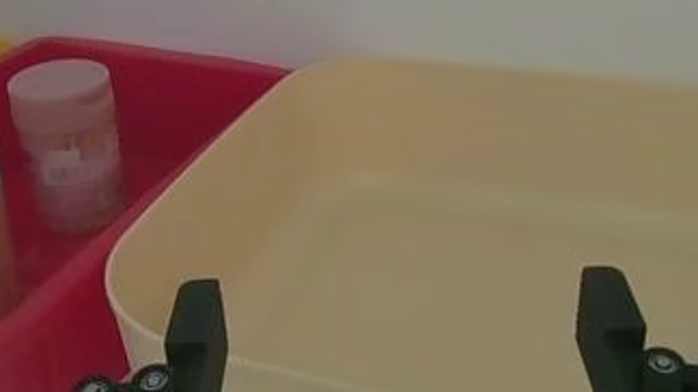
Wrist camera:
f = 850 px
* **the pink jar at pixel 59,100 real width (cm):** 4
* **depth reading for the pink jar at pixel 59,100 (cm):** 40
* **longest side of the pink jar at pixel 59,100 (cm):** 9
